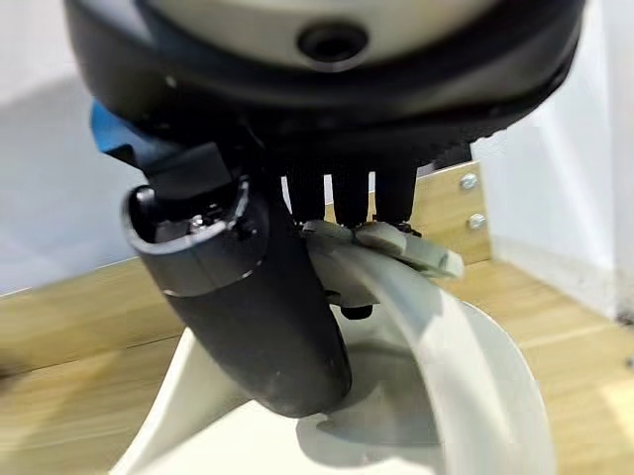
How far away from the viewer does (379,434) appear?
0.100 m

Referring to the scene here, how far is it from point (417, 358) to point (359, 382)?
54 millimetres

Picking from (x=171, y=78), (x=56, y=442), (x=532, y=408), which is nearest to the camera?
(x=171, y=78)

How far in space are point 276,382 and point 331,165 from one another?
5.7 centimetres

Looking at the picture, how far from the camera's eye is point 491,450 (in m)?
0.061

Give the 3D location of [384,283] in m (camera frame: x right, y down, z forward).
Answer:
(0.019, 0.010, 0.082)

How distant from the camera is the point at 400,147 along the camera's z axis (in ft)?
0.211

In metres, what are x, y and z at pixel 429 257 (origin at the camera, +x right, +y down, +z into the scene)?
(0.038, 0.004, 0.101)

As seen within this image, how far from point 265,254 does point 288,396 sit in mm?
44

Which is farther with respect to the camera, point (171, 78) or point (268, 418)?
point (268, 418)

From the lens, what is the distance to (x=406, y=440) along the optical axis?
0.098 m

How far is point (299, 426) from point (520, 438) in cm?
6.8

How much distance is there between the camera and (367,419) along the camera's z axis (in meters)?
0.104

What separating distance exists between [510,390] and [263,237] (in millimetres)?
67

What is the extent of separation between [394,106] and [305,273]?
4.1 centimetres

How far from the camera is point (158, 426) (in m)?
0.114

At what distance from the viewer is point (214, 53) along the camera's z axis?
4.4cm

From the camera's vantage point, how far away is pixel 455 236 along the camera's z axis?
27.5cm

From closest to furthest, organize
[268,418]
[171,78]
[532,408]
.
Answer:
[171,78] < [532,408] < [268,418]

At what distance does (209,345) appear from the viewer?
72 millimetres

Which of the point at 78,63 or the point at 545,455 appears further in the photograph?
the point at 545,455

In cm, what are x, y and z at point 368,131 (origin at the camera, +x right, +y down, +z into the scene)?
(1.0, -2.2, 5.8)

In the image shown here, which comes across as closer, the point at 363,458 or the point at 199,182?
the point at 199,182
